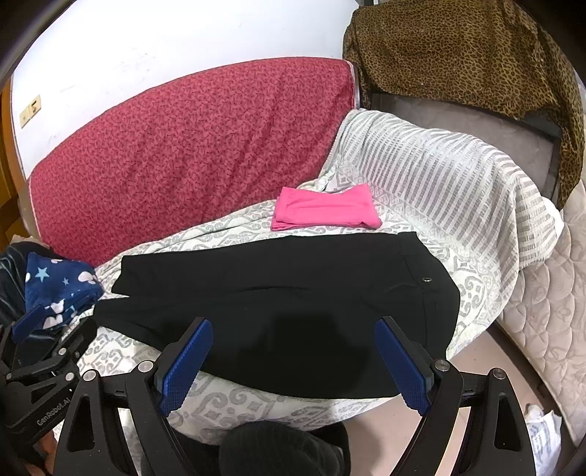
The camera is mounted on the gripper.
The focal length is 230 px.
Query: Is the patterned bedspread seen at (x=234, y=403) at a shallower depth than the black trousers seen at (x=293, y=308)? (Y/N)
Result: Y
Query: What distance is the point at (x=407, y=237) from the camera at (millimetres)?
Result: 473 mm
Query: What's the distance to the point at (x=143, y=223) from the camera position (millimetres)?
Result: 573 mm
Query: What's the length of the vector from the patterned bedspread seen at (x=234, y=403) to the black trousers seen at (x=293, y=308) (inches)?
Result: 7.1 in
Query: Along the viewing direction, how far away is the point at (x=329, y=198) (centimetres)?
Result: 64.9 cm
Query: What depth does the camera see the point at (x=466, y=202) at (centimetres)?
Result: 37.8 cm
